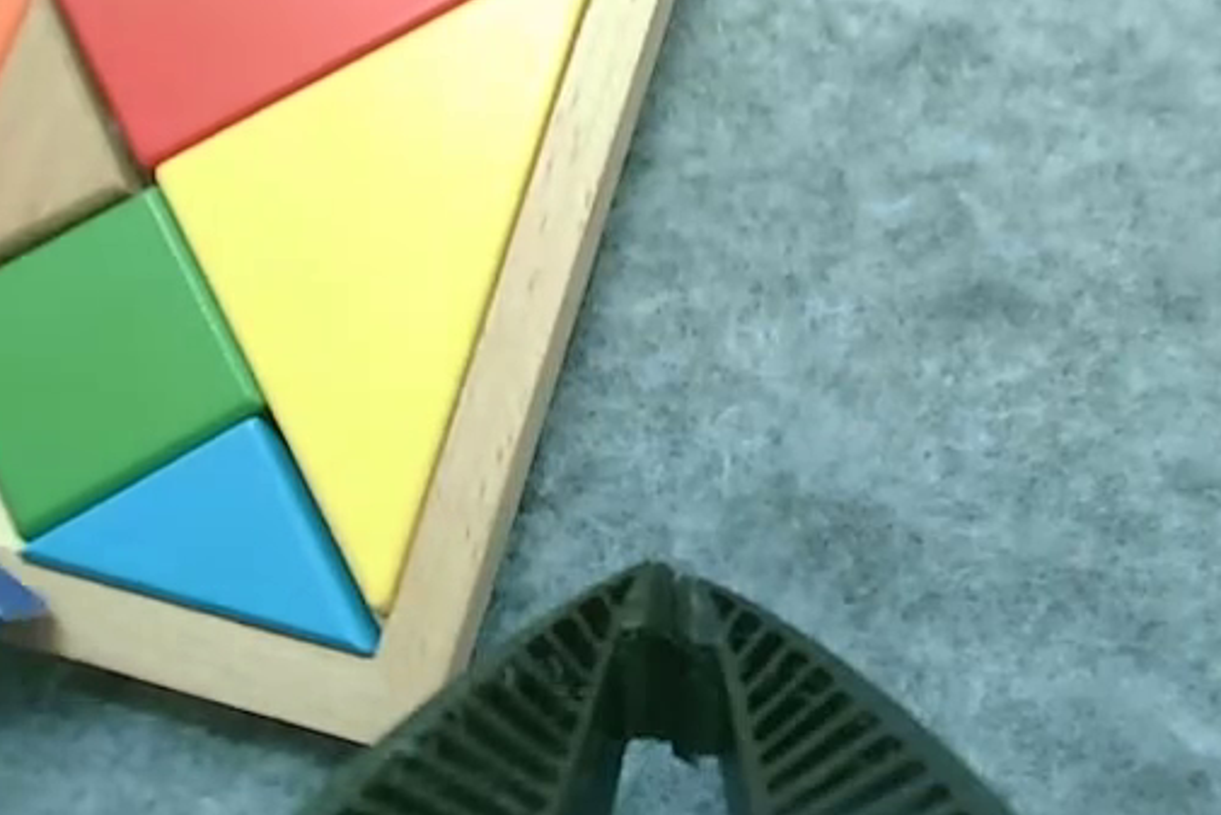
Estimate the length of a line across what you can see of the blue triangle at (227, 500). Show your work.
Physical size ≈ 2.3 cm
Edges: (197, 608), (250, 419)
Size in the image = √((250 − 197)² + (608 − 419)²) = 196 px
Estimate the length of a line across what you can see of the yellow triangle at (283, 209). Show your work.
Physical size ≈ 4.6 cm
Edges: (161, 169), (494, 278)
Size in the image = √((494 − 161)² + (278 − 169)²) = 350 px
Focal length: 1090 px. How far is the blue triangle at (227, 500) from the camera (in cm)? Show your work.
Distance = focal length × physical size ÷ size in the image = 1090 × 2.3 ÷ 196 = 12.8 cm
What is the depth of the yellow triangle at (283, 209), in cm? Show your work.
Distance = focal length × physical size ÷ size in the image = 1090 × 4.6 ÷ 350 = 14.3 cm
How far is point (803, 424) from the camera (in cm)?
14.2
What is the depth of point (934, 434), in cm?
14.2
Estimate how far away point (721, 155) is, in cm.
15.1
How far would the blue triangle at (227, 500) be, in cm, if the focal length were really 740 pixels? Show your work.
Distance = focal length × physical size ÷ size in the image = 740 × 2.3 ÷ 196 = 8.7 cm
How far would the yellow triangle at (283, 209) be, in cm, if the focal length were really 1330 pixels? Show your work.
Distance = focal length × physical size ÷ size in the image = 1330 × 4.6 ÷ 350 = 17.5 cm
